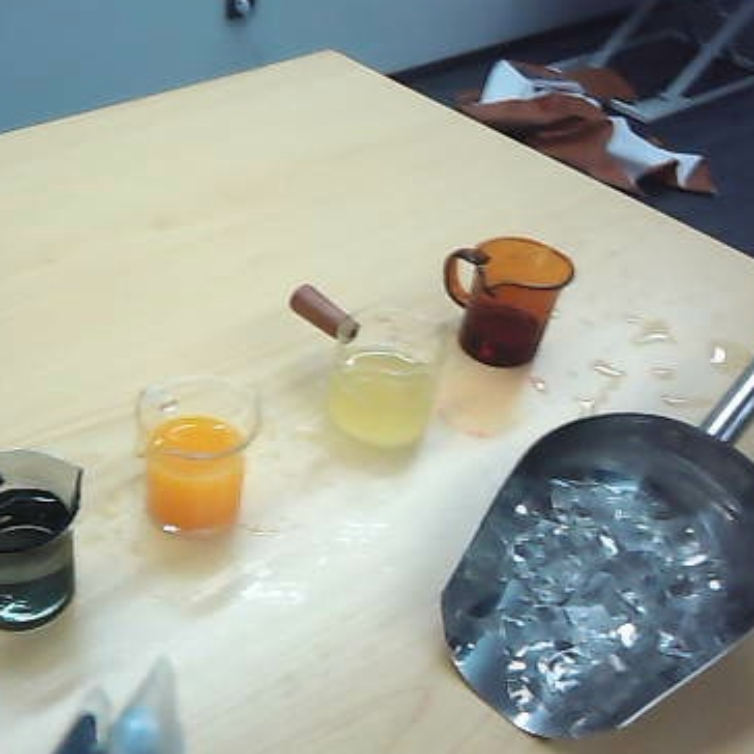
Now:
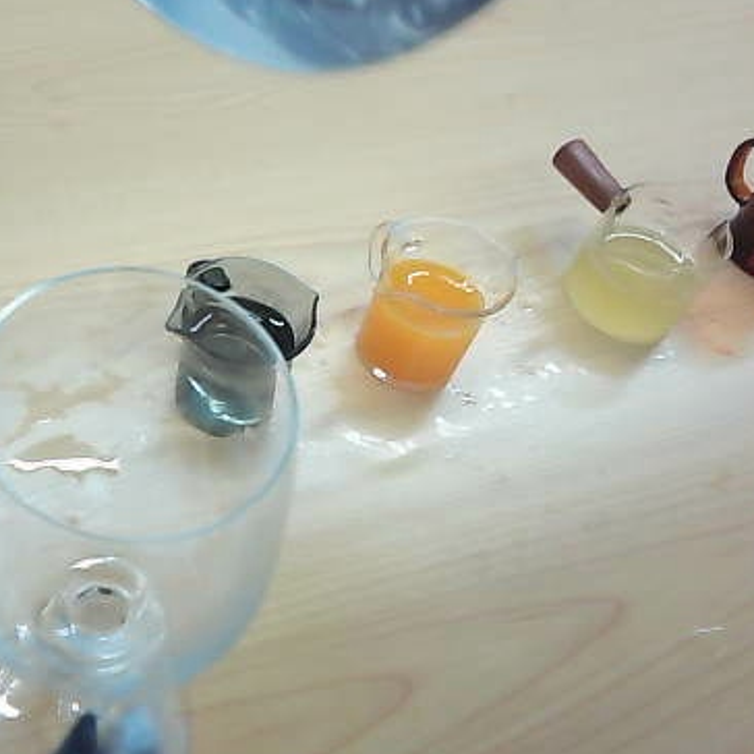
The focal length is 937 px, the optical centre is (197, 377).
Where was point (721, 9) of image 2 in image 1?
[424, 151]
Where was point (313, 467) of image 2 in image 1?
[120, 633]
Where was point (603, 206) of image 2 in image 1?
[336, 335]
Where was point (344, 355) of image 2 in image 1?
[137, 519]
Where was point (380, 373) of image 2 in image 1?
[171, 529]
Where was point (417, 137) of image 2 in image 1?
[177, 311]
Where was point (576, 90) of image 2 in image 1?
[311, 242]
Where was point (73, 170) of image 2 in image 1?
out of view
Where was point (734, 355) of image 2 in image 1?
[487, 436]
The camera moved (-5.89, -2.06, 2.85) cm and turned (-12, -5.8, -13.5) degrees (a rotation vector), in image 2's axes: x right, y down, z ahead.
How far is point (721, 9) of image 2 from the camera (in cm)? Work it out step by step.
Match in image 1: (424, 151)
Lens distortion: small
Without the rotation = (424, 151) rotated by (12, 5.8, 13.5) degrees = (624, -1)
Parallax in x = 624 - 721 = -97 px
Pixels from centre = 624 - 197 = 427 px
Depth = (focal length · move right - pixels from centre · move ahead) / parallax = (937 · (-5.89) - 427 · 2.85) / (-97) = (-5518.93 - 1216.95) / (-97) = -6735.88 / (-97) = 69.4 cm
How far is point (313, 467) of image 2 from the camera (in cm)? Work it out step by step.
Match in image 1: (120, 633)
Lens distortion: small
Without the rotation = (120, 633) rotated by (12, 5.8, 13.5) degrees = (183, 419)
Parallax in x = 183 - 313 = -130 px
Pixels from centre = 183 - 197 = -14 px
Depth = (focal length · move right - pixels from centre · move ahead) / parallax = (937 · (-5.89) - (-14) · 2.85) / (-130) = (-5518.93 - (-39.9)) / (-130) = -5479.03 / (-130) = 42.1 cm
